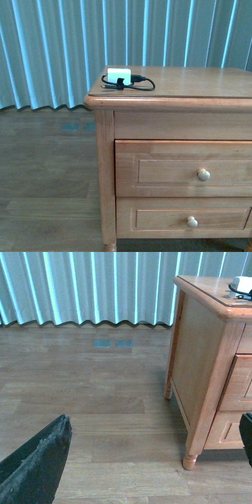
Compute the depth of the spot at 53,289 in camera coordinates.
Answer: I'd say 1709 millimeters.
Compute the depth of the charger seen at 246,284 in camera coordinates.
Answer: I'd say 425 millimeters.
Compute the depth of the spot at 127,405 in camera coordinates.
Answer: I'd say 956 millimeters.
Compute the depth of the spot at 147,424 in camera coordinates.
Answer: I'd say 852 millimeters.
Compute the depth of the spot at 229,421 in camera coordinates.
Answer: I'd say 510 millimeters.
